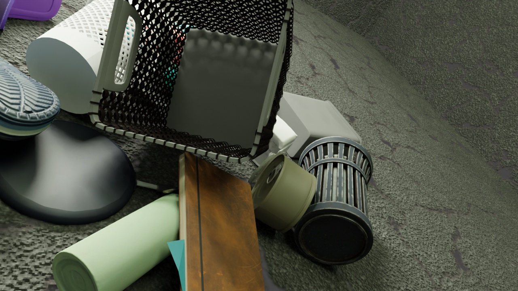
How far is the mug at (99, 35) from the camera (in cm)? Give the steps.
Opposite edges: (75, 27), (132, 39)
Real size ≈ 13.1 cm
Apparent size = √((132 − 75)² + (39 − 27)²) = 58 px
Focal length ≈ 370 px
Distance = focal length × real size ÷ apparent size = 370 × 13.1 ÷ 58 = 83.6 cm
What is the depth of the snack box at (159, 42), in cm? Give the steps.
Opposite edges: (137, 69), (190, 24)
Real size ≈ 16.9 cm
Apparent size = √((190 − 137)² + (69 − 24)²) = 70 px
Distance = focal length × real size ÷ apparent size = 370 × 16.9 ÷ 70 = 89.3 cm
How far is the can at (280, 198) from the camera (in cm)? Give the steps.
Opposite edges: (300, 166), (260, 221)
Real size ≈ 12.5 cm
Apparent size = √((300 − 260)² + (221 − 166)²) = 68 px
Distance = focal length × real size ÷ apparent size = 370 × 12.5 ÷ 68 = 68.0 cm
